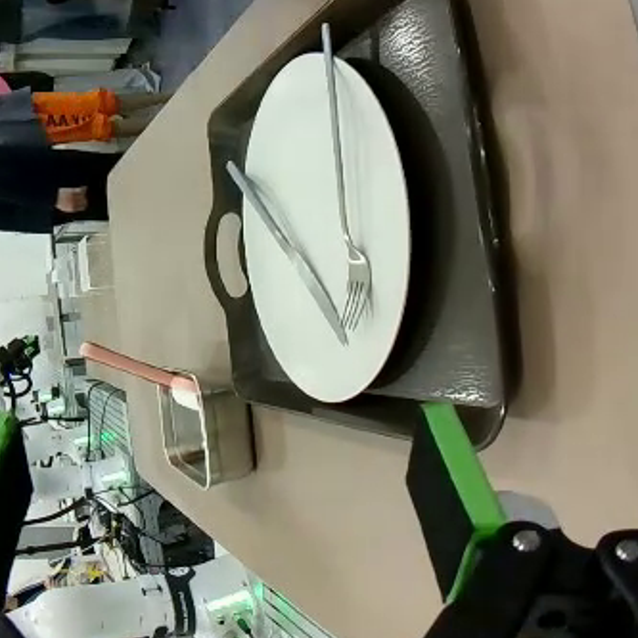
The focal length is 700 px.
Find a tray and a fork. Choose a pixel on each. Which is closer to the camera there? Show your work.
Tray: pixel (403, 18), depth ≈ 42.0 cm
Fork: pixel (359, 267), depth ≈ 46.9 cm
Compare the depths: 42.0 < 46.9
Closer: tray
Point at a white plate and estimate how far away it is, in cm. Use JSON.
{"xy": [292, 167], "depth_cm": 55.2}
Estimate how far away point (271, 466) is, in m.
0.676
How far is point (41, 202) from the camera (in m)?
2.371
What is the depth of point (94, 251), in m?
2.231
